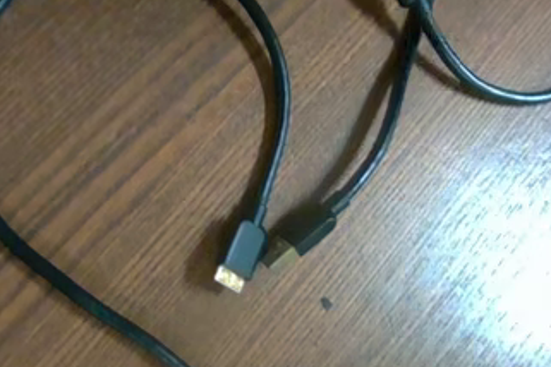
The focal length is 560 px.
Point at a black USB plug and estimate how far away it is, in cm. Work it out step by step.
Pixel: (234, 275)
Edges: (228, 286), (258, 226)
Span in the image = √((258 − 228)² + (286 − 226)²) = 67 px
Real span ≈ 2.6 cm
Distance = focal length × real span ÷ span in the image = 560 × 2.6 ÷ 67 = 21.7 cm
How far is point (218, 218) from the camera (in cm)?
22.0
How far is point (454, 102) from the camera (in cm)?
24.4
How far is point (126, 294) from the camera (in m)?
0.211
